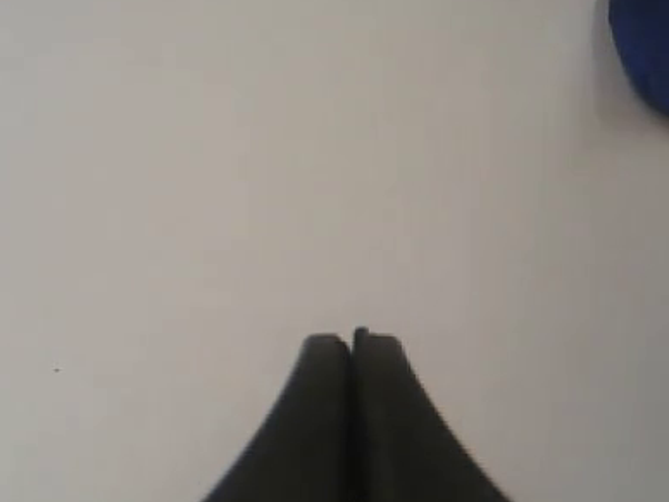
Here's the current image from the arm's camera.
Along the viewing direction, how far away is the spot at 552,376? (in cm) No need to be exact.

31

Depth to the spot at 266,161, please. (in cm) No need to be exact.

32

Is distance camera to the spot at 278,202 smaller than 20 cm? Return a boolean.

False

